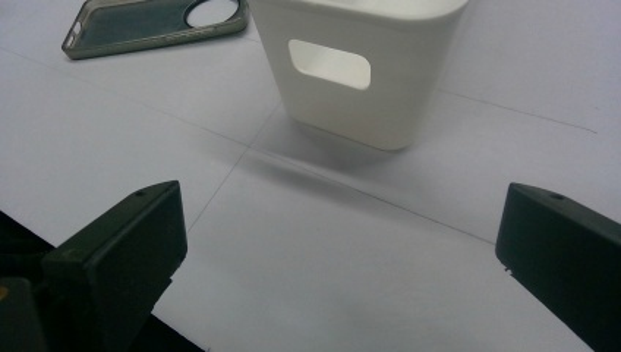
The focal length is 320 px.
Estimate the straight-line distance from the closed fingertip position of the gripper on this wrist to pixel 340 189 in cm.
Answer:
7.8

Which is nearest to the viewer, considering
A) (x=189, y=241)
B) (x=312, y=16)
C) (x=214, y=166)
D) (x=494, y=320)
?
(x=312, y=16)

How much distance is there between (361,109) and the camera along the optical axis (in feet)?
0.541

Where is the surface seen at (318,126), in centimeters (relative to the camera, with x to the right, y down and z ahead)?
(0.6, -3.1, 20.1)

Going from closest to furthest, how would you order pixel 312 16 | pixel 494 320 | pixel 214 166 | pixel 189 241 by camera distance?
pixel 312 16, pixel 494 320, pixel 189 241, pixel 214 166

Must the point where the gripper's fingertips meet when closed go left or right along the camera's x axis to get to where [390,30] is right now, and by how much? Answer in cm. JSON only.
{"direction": "right", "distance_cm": 2.0}

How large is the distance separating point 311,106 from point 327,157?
35 millimetres

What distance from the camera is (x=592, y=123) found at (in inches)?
7.62

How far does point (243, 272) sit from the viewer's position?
171mm

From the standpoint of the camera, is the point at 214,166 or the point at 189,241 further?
the point at 214,166

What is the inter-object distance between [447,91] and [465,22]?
7.6 centimetres

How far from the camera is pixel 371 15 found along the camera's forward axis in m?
0.113

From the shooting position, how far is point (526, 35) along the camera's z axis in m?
0.236

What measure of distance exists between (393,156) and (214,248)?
0.391ft

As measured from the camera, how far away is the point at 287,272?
0.169m

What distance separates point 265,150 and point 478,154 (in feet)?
0.432

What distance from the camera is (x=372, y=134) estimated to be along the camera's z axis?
0.595ft

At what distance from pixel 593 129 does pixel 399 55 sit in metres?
0.155

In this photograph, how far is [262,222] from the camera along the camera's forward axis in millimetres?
184

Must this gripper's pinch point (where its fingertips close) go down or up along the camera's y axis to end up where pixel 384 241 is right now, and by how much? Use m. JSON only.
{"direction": "down", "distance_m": 0.029}

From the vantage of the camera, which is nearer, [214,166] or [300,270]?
[300,270]

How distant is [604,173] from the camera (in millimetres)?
177

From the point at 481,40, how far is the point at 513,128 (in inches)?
3.28

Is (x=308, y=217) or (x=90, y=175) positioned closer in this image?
(x=308, y=217)

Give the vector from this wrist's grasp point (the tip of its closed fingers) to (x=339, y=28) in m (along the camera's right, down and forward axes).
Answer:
(0.003, -0.064, 0.012)

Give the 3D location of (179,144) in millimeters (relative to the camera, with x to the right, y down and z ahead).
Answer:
(-90, -21, 220)

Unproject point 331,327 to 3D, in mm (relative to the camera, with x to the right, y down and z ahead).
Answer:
(11, 73, 153)
